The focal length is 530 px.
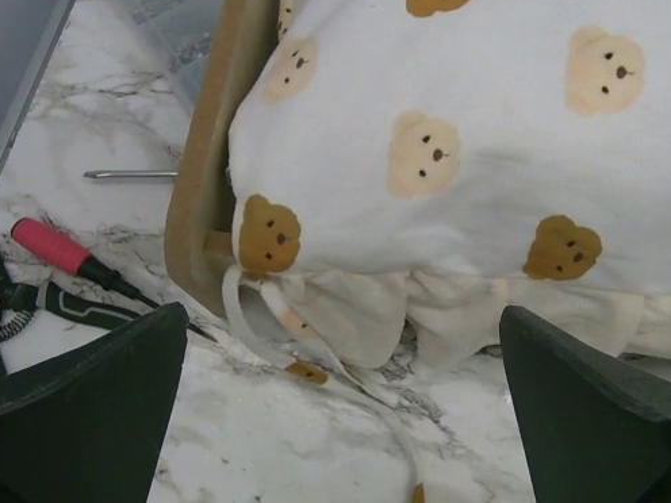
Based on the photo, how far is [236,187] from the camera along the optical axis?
25.7cm

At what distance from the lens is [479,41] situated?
0.225 m

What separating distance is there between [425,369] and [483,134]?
20.5 cm

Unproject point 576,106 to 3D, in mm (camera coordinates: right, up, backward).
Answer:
(102, 61, -217)

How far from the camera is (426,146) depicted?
228mm

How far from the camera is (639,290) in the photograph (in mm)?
250

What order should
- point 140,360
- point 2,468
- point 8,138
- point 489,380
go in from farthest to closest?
point 8,138 → point 489,380 → point 140,360 → point 2,468

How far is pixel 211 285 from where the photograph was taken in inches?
11.36

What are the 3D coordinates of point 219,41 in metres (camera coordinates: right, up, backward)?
(-0.058, 0.106, -0.270)

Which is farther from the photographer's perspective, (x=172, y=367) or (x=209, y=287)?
(x=209, y=287)

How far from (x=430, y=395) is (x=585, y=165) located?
0.210m

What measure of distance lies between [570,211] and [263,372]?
0.779 feet

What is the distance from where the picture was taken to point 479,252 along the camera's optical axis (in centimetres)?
24.4

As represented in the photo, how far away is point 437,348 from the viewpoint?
30.7 cm

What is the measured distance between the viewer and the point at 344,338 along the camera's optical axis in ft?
0.992

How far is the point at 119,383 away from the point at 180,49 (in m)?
0.350

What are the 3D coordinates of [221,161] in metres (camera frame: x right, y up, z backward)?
(-0.056, 0.044, -0.265)

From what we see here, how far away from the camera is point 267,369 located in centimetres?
37.7

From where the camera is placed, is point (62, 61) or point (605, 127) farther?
point (62, 61)

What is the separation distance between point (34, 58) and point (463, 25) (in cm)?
39.1

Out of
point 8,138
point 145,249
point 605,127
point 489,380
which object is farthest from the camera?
point 8,138

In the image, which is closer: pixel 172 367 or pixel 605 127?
pixel 172 367

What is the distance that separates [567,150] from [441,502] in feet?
0.828
